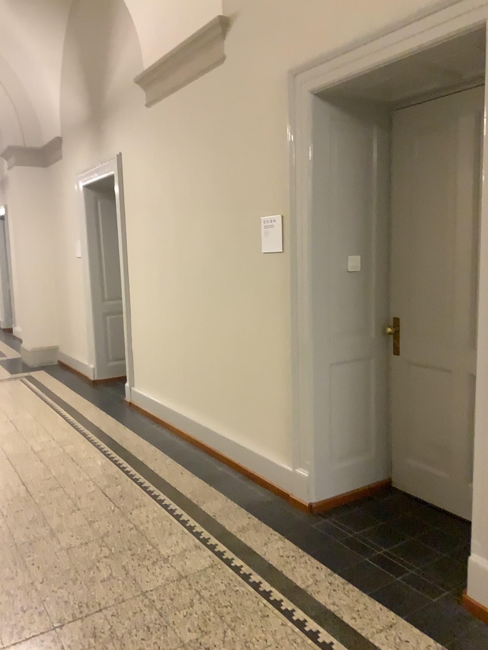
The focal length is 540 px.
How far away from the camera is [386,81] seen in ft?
8.92

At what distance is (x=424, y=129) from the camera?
3010 mm

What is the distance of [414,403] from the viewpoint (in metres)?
3.29

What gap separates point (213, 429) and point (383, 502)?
140 cm

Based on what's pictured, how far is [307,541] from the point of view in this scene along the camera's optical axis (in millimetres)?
2848

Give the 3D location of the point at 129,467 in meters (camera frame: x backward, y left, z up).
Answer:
(-3.91, 0.82, -1.08)

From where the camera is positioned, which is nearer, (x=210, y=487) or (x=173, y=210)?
(x=210, y=487)

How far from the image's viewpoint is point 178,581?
100 inches

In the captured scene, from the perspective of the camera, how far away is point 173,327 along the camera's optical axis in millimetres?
4594

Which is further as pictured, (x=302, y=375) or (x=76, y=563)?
(x=302, y=375)

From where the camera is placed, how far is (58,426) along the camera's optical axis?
15.9 feet

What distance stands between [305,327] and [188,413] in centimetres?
180

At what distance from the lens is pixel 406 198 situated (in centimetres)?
317

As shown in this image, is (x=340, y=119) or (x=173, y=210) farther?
(x=173, y=210)

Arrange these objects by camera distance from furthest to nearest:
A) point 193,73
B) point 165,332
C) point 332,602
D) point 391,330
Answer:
point 165,332 → point 193,73 → point 391,330 → point 332,602

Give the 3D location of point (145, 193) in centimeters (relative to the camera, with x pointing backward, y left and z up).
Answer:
(-489, 89, 113)

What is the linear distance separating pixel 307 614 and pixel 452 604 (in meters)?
0.63

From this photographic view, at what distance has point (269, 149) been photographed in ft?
10.7

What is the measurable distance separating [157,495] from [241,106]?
255cm

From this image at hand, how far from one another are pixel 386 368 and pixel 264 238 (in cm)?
111

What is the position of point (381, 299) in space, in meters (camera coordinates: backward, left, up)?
(-3.32, -0.85, 0.11)

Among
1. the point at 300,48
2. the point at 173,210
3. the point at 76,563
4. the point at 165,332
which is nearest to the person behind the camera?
the point at 76,563

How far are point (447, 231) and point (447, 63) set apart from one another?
871 mm
